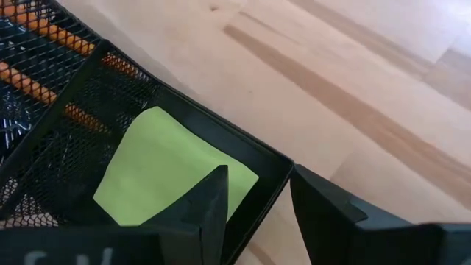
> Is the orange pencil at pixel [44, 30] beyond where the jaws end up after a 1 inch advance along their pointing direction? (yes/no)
Yes
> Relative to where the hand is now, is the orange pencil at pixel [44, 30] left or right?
Left
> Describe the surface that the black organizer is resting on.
It rests on a light wooden surface with some darker brown strips.
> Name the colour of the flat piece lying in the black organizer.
It is light yellow-green.
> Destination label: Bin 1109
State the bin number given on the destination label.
The destination label gives bin number 1109.
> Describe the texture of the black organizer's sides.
Fine wire mesh
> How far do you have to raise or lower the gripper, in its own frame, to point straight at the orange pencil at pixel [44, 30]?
Up by 2.5 inches
